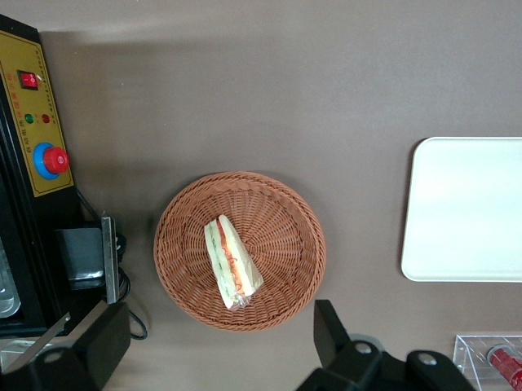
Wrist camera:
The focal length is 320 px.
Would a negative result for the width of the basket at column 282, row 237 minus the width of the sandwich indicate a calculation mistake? Yes.
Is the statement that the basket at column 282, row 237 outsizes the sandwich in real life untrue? No.
